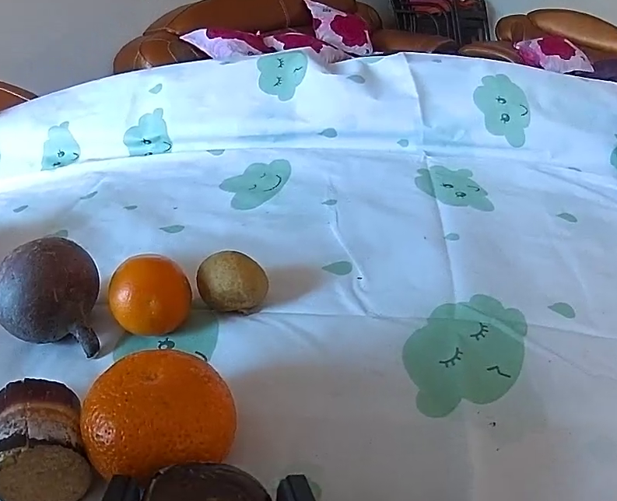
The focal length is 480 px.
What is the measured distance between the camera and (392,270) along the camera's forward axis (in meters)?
0.218

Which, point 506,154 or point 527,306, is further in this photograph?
point 506,154

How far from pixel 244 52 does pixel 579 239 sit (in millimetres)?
2201

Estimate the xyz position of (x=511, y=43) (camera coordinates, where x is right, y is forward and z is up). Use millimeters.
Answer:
(1474, 2951, 1511)

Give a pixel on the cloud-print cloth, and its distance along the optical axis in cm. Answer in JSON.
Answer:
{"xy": [471, 311], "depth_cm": 19.1}

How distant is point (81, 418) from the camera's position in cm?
12.3

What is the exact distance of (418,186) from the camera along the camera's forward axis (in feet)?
0.961

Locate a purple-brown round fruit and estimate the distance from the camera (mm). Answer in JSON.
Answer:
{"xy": [45, 290], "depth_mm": 169}

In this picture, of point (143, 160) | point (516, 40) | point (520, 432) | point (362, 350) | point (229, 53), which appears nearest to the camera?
point (520, 432)

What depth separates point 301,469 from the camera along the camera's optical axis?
0.434 ft

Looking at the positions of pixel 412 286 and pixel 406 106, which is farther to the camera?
pixel 406 106

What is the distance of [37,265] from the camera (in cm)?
17.0

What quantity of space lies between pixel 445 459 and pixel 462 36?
387.2cm

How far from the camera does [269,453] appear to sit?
13.8cm

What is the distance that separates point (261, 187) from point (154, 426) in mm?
210

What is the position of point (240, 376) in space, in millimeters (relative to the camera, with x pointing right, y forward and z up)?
(-25, 168, -45)

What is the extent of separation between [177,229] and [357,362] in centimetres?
14.2

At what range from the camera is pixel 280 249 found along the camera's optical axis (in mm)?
240

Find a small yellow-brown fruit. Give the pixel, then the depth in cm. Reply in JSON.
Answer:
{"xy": [232, 290], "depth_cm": 18.9}

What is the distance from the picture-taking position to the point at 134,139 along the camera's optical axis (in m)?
0.384
